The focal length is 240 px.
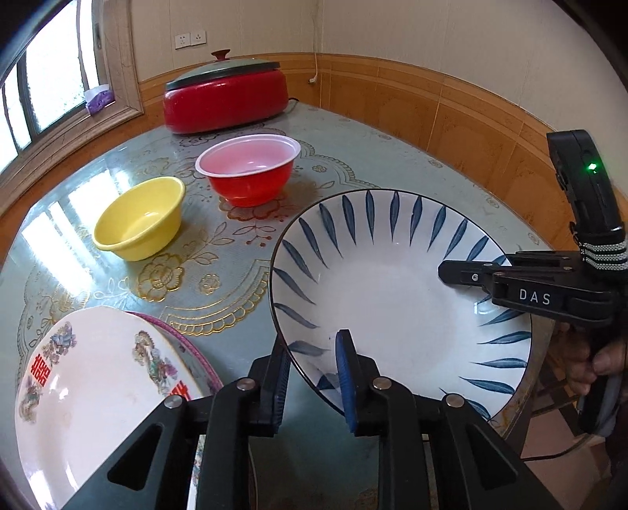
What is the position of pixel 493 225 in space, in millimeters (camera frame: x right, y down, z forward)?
(260, -70, 272)

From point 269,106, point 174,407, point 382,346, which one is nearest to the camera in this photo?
point 174,407

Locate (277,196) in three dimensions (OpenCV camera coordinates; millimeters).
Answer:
(-44, -95, 281)

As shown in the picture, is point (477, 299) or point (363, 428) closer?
point (363, 428)

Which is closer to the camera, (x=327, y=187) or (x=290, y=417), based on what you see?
(x=290, y=417)

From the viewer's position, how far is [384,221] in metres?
0.20

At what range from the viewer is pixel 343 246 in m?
0.19

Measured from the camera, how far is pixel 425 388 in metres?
0.14

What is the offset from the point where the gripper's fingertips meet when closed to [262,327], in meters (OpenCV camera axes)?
(-0.038, 0.006, 0.047)

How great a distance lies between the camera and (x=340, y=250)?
190 millimetres

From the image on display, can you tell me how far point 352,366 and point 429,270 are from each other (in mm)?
140

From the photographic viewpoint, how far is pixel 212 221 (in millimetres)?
252

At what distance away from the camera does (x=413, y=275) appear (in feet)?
0.64

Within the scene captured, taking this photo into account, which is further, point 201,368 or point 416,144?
point 416,144

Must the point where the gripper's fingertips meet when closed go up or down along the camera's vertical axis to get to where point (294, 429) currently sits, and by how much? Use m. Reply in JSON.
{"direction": "down", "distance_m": 0.065}

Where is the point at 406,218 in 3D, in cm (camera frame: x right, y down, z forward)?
(8.0, -4.8, 19.6)

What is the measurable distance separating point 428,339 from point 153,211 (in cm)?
32.6

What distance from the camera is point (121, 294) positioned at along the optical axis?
186 millimetres

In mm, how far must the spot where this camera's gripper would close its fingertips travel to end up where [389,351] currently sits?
63

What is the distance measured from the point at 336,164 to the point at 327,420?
33.1cm

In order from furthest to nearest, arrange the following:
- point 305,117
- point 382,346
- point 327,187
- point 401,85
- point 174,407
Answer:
1. point 401,85
2. point 305,117
3. point 327,187
4. point 382,346
5. point 174,407

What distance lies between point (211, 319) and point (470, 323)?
0.679ft

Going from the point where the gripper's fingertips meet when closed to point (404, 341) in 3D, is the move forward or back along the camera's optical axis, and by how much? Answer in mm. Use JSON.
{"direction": "forward", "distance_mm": 32}

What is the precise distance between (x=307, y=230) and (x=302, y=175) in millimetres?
179

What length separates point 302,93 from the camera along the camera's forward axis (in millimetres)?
1312

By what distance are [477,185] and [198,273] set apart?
455 millimetres

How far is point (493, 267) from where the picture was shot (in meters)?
0.13
